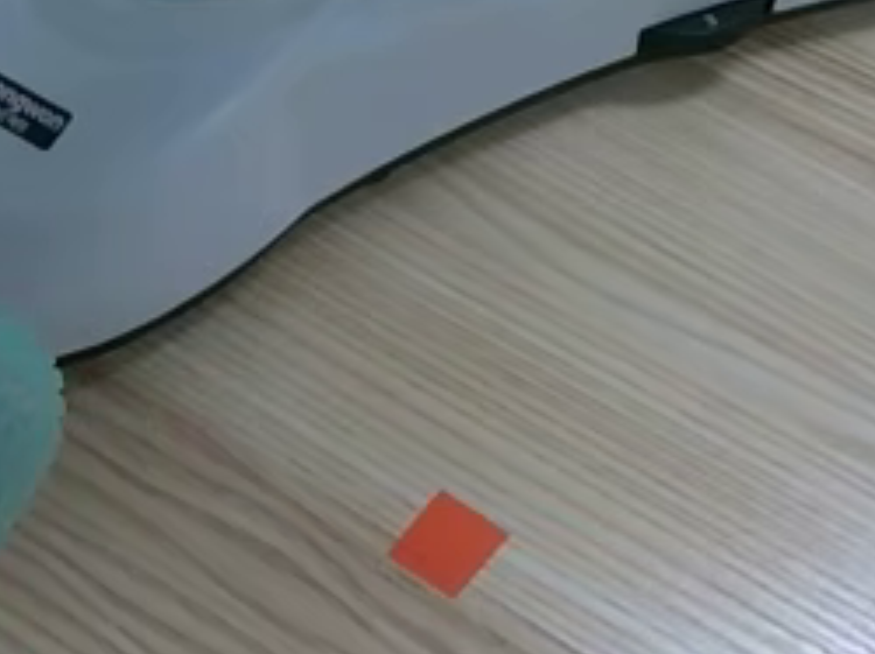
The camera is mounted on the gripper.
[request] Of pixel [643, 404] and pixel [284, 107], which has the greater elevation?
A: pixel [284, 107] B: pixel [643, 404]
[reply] A
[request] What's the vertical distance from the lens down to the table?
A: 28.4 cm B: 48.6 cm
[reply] A
